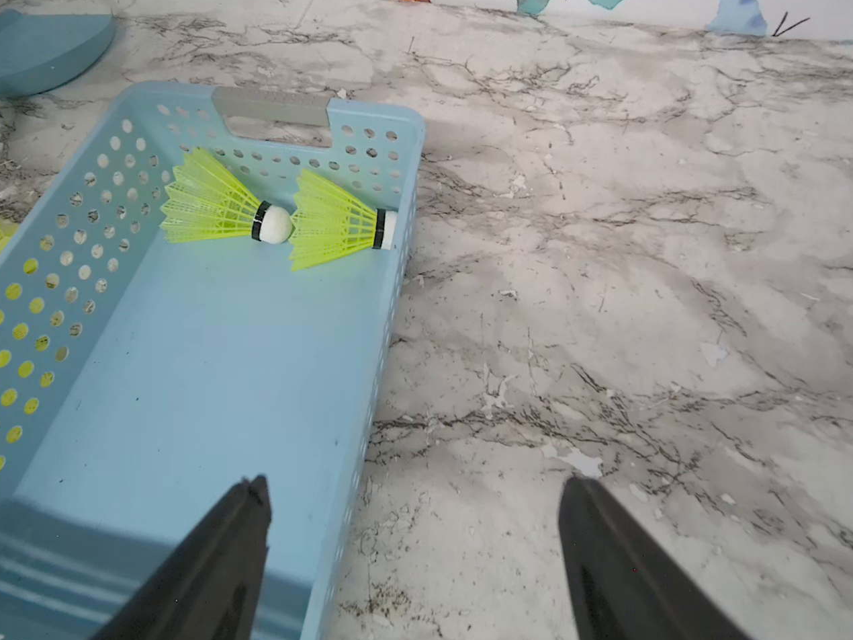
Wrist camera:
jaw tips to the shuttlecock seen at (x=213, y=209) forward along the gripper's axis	8.6 in
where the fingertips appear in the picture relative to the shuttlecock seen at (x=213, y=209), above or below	Below
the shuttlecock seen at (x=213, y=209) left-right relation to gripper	Left
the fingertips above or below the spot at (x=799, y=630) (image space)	Above
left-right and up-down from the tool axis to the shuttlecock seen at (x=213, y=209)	Left by 5.1 in and down by 0.9 in
